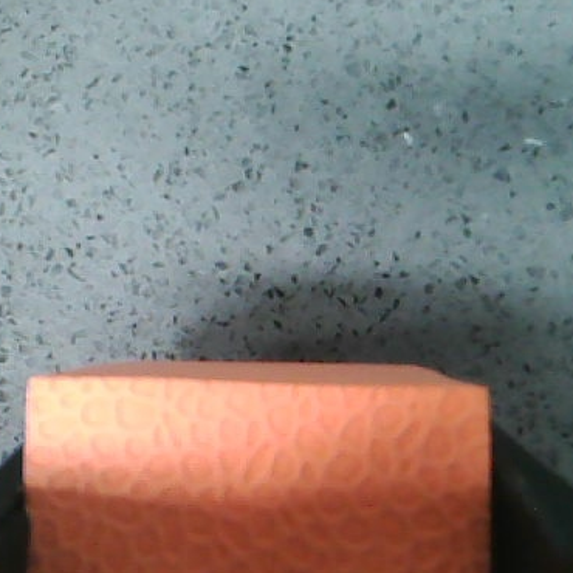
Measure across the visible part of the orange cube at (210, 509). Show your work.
True span ~ 5.3 cm
Opposite edges: (28, 509), (488, 509)
Apparent span = 488 - 28 = 460 px
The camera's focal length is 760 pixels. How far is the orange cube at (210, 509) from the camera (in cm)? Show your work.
Distance from the camera = focal length * true span / apparent span = 760 * 5.3 / 460 = 8.8 cm
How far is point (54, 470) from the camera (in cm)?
8.9
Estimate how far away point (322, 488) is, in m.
0.09
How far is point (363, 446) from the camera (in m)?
0.09
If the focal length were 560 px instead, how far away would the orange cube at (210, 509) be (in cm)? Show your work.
Distance from the camera = focal length * true span / apparent span = 560 * 5.3 / 460 = 6.5 cm
